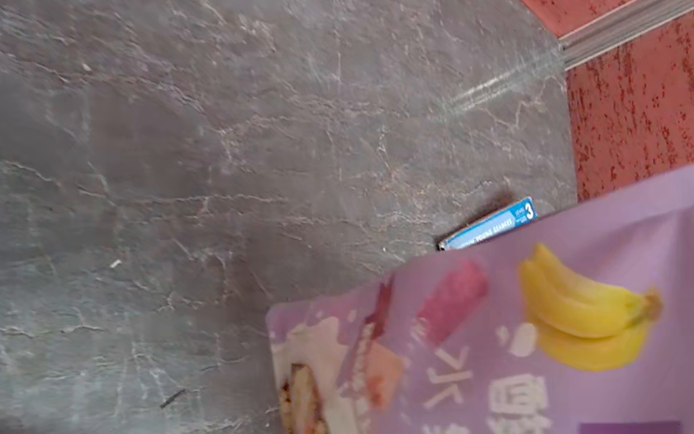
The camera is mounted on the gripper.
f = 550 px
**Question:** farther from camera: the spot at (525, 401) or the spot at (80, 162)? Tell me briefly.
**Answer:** The spot at (80, 162), I'd say.

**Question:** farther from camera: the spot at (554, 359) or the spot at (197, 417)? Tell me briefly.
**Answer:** The spot at (197, 417), I'd say.

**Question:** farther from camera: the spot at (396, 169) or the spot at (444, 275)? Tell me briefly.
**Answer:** The spot at (396, 169), I'd say.

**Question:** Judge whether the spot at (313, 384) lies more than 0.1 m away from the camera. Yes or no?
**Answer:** yes

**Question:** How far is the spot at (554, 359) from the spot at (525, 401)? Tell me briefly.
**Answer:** roughly 0.013 m

